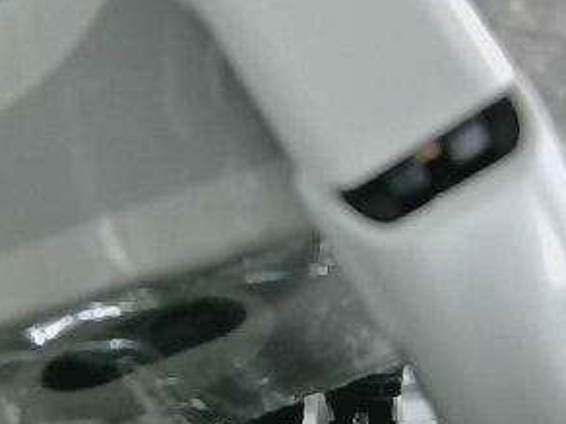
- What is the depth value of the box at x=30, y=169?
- It's 10.7 centimetres away.
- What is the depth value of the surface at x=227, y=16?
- It's 8.9 centimetres away.
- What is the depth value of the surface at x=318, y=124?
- It's 8.6 centimetres away.
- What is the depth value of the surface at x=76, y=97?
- It's 10.8 centimetres away.
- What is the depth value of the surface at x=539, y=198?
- It's 8.3 centimetres away.
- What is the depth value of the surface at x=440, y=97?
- It's 8.4 centimetres away.
